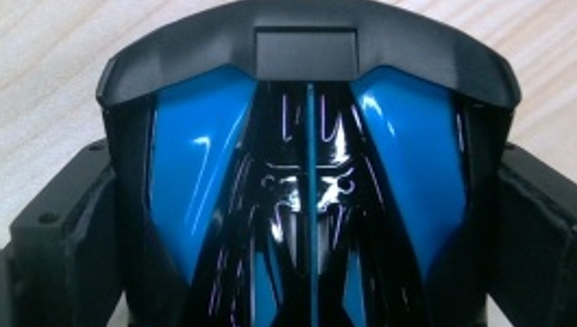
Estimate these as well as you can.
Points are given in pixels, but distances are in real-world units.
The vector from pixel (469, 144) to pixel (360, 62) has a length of 2.2 centimeters.
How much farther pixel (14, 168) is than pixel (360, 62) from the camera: 3.9 centimeters.
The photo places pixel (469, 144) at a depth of 7.8 centimeters.
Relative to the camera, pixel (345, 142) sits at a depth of 7.6 centimeters.
